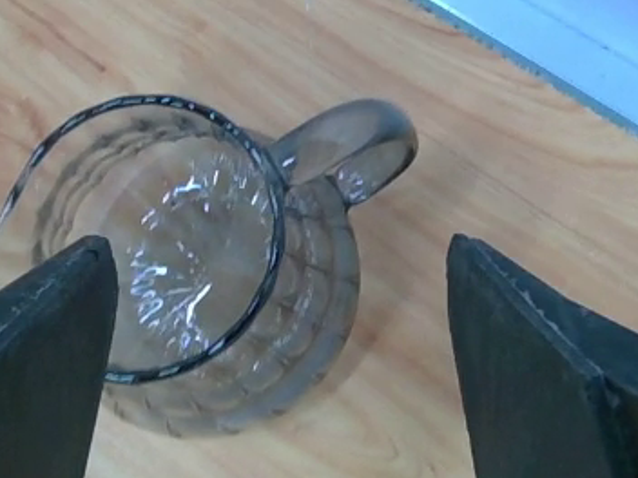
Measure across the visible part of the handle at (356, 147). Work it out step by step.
Physical span ~ 3.7 cm
Opposite edges: (299, 184), (406, 116)
Apparent span = sqrt((406 - 299)**2 + (184 - 116)**2) = 127 px
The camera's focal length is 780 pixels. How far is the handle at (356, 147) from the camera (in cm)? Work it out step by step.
Distance from the camera = focal length * physical span / apparent span = 780 * 3.7 / 127 = 22.7 cm
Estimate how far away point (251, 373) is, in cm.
23.8
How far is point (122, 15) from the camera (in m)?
0.33
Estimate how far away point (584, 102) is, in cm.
29.7
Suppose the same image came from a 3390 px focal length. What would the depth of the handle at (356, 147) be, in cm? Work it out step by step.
Distance from the camera = focal length * physical span / apparent span = 3390 * 3.7 / 127 = 98.8 cm
